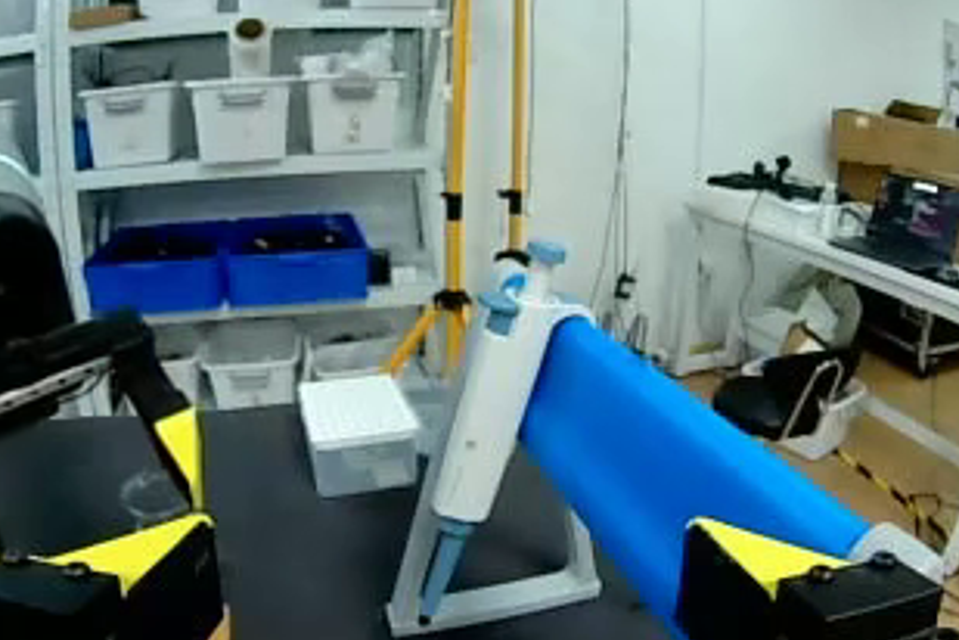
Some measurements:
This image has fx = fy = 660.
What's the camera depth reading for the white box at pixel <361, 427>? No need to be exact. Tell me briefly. Depth: 61 centimeters.
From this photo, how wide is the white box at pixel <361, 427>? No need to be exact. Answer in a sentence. I'd estimate 11 centimeters.
